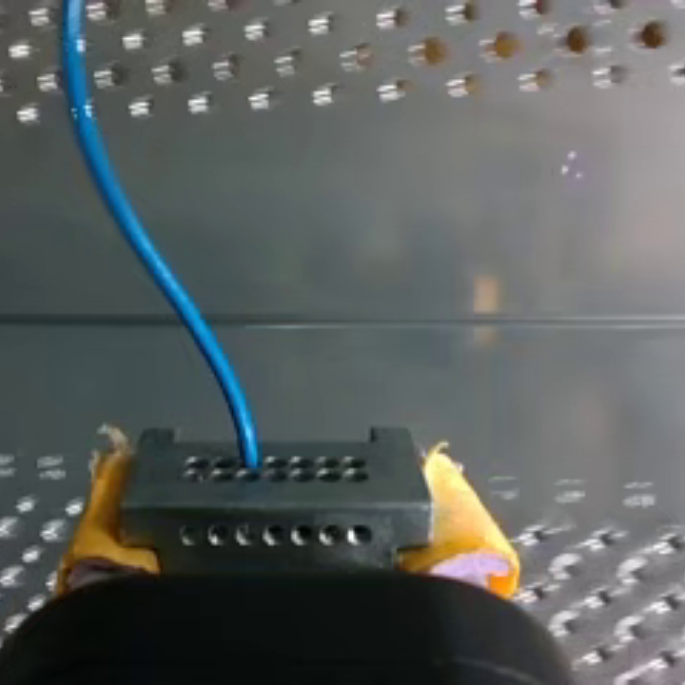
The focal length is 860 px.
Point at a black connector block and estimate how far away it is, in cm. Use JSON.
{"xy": [275, 495], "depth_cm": 11.4}
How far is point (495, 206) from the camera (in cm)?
25.7
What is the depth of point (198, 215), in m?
0.280
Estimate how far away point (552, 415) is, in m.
0.266
